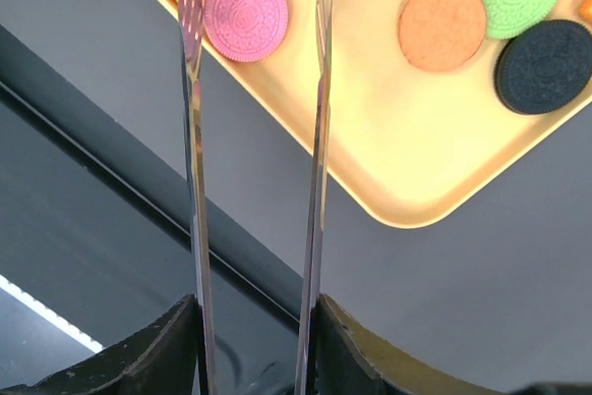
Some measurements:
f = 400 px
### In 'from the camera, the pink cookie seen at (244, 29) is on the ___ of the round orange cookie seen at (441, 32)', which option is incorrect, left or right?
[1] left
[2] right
2

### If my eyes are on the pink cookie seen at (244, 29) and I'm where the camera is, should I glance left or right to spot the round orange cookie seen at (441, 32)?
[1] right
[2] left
1

